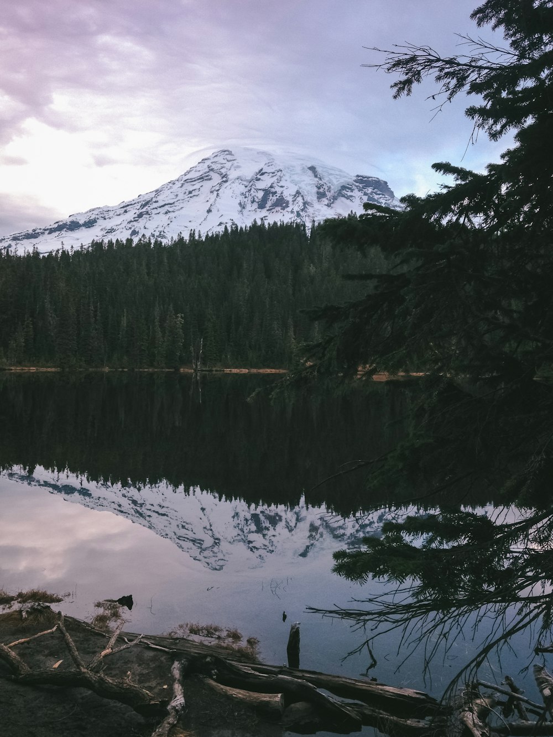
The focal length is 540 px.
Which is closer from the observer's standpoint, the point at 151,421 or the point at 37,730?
the point at 37,730

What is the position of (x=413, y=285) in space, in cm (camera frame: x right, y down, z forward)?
(126, -77, 495)

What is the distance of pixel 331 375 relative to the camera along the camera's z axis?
617 centimetres

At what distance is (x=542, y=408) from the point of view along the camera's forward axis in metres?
4.90

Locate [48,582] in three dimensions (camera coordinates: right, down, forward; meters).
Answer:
(-4.51, 4.24, 10.62)

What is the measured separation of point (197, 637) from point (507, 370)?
6.21 metres

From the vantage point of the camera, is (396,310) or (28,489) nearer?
(396,310)

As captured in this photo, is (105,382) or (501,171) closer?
(501,171)

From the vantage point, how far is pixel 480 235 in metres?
5.48

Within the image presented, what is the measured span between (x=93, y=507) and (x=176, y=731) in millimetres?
11799

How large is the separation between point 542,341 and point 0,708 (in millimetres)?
6533

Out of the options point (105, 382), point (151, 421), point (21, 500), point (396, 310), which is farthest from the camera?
point (105, 382)

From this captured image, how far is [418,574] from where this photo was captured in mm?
3926

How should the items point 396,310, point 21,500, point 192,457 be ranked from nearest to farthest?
point 396,310 < point 21,500 < point 192,457

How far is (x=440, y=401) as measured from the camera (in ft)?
18.2

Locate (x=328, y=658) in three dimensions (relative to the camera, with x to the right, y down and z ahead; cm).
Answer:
(71, 400, 738)

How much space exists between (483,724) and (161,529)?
1053cm

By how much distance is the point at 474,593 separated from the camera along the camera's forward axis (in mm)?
3793

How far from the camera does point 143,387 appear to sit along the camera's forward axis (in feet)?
214

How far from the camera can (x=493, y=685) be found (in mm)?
5391

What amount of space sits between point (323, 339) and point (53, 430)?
86.9ft

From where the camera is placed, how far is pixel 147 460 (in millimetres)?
23422

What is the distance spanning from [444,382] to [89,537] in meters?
11.3
